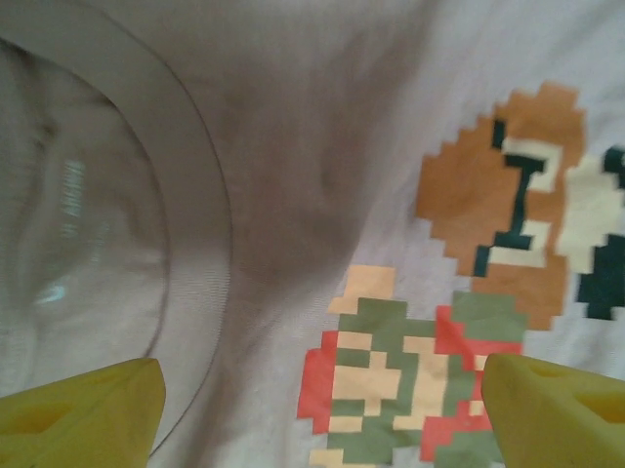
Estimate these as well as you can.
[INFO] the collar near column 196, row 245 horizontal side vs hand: left
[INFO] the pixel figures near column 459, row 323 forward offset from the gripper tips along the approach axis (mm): 63
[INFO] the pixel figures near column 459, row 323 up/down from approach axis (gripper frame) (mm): down 36
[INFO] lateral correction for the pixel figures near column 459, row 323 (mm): right 61
